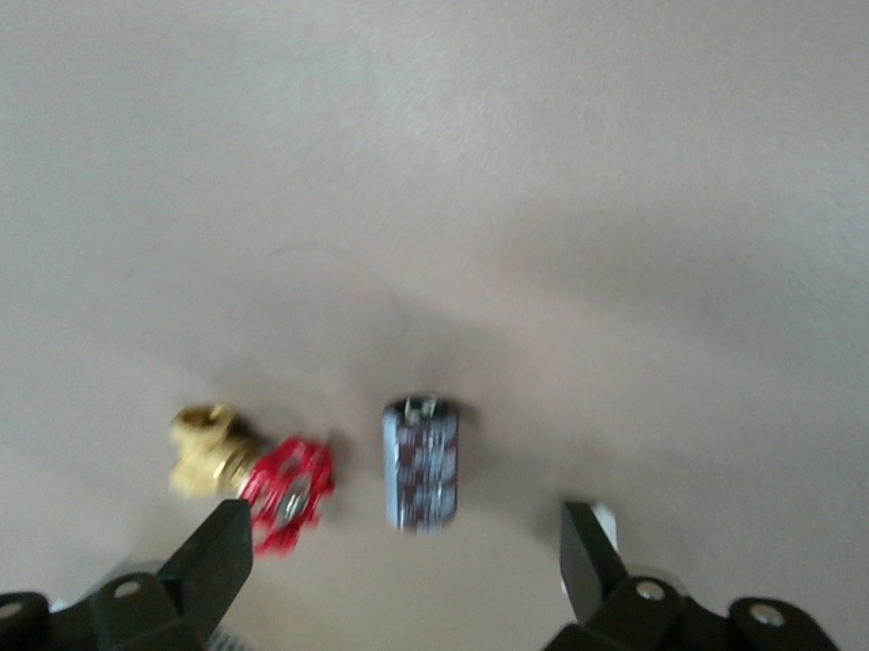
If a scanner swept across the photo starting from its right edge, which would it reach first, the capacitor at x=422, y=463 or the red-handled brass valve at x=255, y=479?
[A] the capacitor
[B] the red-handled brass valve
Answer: [A]
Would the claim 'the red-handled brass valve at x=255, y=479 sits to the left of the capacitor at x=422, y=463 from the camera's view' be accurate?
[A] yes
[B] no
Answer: [A]
